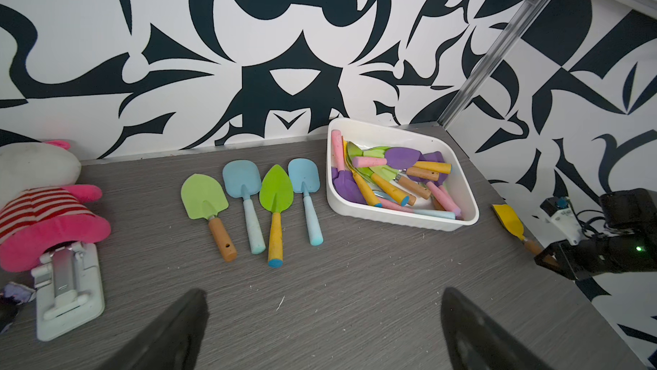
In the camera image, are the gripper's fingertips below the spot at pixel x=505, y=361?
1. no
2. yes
1. no
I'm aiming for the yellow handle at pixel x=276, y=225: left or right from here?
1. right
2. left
2. left
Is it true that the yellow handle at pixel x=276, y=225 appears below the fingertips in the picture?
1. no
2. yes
1. no
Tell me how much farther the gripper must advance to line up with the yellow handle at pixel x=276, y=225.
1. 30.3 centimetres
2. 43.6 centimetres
1. 30.3 centimetres
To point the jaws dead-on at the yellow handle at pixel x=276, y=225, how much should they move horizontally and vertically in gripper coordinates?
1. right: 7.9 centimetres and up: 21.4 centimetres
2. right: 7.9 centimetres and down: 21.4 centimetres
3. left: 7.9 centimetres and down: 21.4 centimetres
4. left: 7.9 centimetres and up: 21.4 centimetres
3. left: 7.9 centimetres and down: 21.4 centimetres
